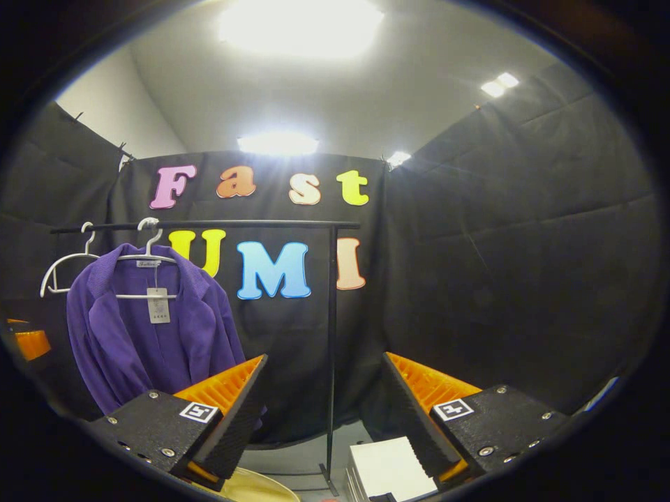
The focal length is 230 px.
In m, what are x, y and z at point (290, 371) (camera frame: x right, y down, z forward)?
(-0.210, 0.663, 0.924)

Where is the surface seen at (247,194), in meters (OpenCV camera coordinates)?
(-0.475, -0.355, 1.124)

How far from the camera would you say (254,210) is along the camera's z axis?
110.5 cm

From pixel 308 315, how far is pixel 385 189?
0.924 m

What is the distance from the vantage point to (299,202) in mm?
1171

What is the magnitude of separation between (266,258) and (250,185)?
486 mm

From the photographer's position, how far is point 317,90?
1705 mm

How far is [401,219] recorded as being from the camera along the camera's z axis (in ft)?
3.722

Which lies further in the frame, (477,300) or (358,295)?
(358,295)

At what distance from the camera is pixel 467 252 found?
0.719 metres

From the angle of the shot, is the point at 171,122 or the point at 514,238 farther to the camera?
the point at 171,122

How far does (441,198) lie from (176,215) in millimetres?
1334

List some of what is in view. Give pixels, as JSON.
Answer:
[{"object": "white box", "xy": [387, 466]}]

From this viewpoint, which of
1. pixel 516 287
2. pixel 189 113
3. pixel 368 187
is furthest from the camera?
pixel 189 113

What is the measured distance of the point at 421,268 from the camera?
95.4cm

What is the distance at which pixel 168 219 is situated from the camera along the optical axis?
3.215 feet

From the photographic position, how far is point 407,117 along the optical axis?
2134 mm

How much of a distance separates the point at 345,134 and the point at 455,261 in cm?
252.6
